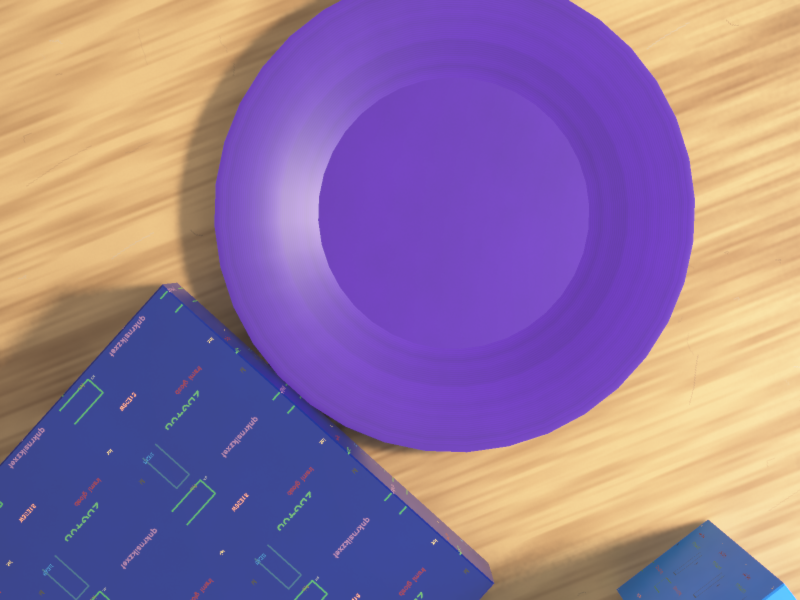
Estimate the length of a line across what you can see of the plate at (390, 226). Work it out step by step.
Physical span ≈ 23.4 cm
Edges: (215, 226), (693, 226)
Apparent span = 693 − 215 = 478 px
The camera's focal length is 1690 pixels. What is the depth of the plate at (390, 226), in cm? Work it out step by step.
Distance from the camera = focal length × physical span ÷ apparent span = 1690 × 23.4 ÷ 478 = 82.7 cm
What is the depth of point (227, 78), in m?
0.846
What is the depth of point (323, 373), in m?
0.834
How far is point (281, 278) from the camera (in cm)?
83.7
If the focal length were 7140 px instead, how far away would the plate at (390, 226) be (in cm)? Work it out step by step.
Distance from the camera = focal length × physical span ÷ apparent span = 7140 × 23.4 ÷ 478 = 349.5 cm
